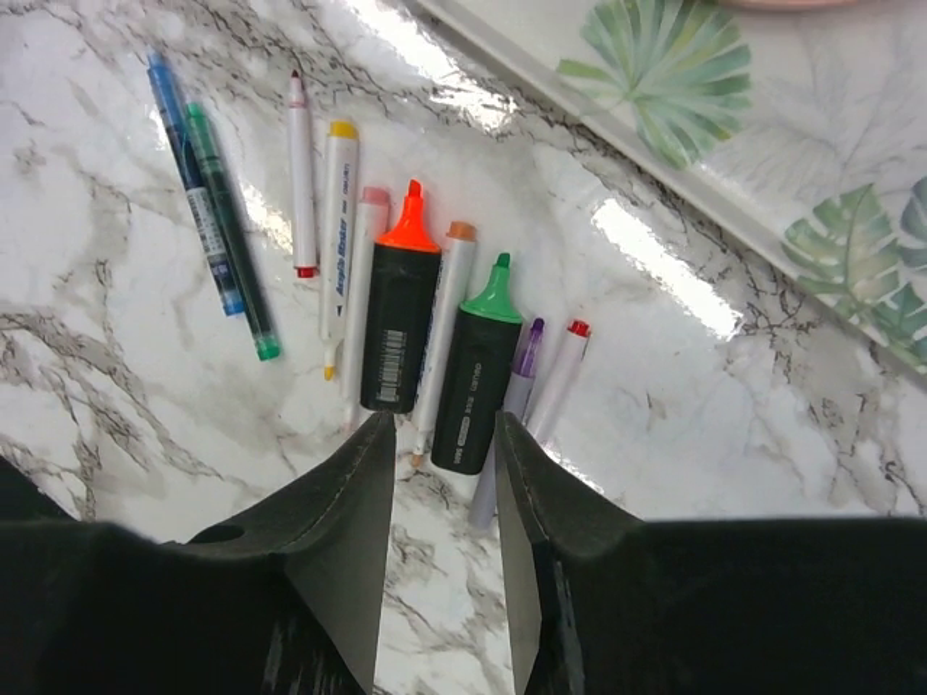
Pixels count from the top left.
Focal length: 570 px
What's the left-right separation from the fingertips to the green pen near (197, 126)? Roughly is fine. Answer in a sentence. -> The lateral offset of the green pen near (197, 126) from the gripper fingertips is 11 centimetres left.
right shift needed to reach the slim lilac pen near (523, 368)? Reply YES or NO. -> YES
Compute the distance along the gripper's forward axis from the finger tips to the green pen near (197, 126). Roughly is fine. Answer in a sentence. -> Counting only the direction the gripper points, the green pen near (197, 126) is ahead of the jaw tips by 15 centimetres.
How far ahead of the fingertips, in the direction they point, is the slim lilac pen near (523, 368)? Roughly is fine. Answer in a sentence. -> In the gripper's forward direction, the gap from the tips to the slim lilac pen near (523, 368) measures 7 centimetres.
